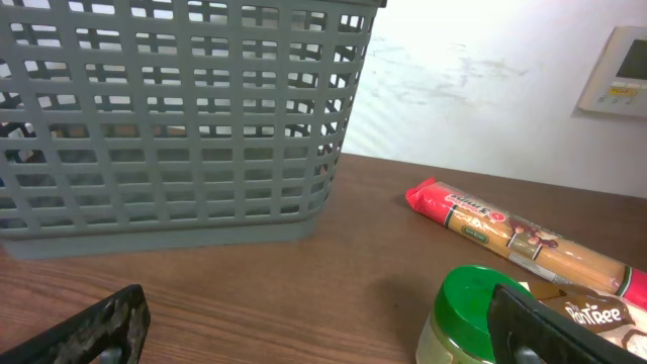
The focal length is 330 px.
Operator: how far is the green-lidded jar away from the gripper tips
Reply in plain English.
Robot: The separation between the fingertips and the green-lidded jar measures 6.5 inches.
